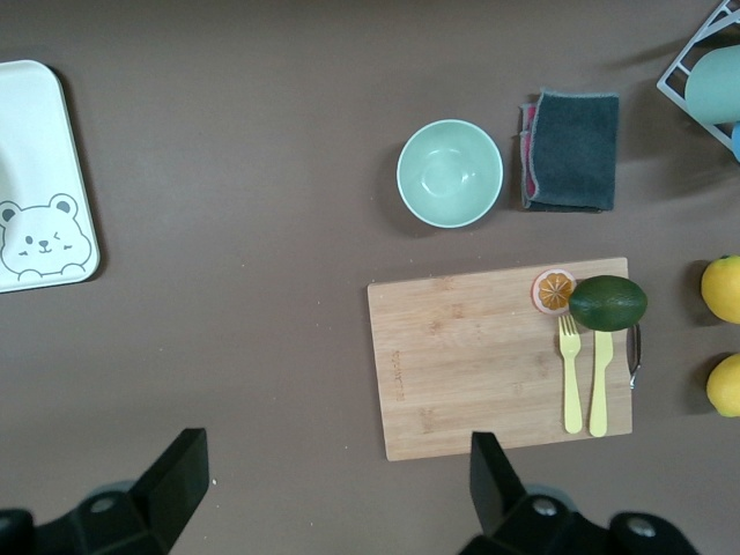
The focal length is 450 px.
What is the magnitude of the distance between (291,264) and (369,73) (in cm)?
25.2

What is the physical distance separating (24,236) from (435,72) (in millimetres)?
553

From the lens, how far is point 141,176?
555 millimetres

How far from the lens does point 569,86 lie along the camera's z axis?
1.775ft

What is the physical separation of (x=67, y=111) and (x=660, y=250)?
2.501ft

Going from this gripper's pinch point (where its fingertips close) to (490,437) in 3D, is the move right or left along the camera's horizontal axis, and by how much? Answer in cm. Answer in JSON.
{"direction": "right", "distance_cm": 4.7}

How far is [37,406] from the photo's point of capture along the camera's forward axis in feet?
1.944

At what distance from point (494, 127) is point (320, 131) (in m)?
0.213

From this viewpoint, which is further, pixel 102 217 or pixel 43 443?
pixel 43 443

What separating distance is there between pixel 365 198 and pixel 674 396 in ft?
1.602

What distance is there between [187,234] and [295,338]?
19.0 cm

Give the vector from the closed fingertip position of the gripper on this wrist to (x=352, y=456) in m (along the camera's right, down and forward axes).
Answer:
(-0.017, 0.180, 0.441)

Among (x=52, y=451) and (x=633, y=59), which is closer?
(x=633, y=59)

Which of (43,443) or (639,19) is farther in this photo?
(43,443)

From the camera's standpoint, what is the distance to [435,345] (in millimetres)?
570

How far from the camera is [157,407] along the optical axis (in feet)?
1.952

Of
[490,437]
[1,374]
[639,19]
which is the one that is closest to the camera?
[490,437]

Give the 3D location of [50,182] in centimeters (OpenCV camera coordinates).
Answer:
(-40.2, -12.1, 55.2)

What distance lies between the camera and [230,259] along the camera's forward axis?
1.868 feet

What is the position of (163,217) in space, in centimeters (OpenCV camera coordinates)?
(-26.4, -7.8, 56.2)

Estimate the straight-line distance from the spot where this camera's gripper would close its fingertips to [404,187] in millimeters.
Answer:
401

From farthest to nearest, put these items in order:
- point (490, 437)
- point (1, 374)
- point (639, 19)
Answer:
point (1, 374) > point (639, 19) > point (490, 437)

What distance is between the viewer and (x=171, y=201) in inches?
22.02

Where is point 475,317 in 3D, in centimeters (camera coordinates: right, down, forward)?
(13.0, 4.8, 56.6)

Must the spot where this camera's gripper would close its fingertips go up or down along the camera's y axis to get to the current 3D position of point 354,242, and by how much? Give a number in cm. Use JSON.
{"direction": "up", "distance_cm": 10.7}

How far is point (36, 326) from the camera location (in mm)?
579

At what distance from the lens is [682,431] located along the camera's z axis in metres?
0.601
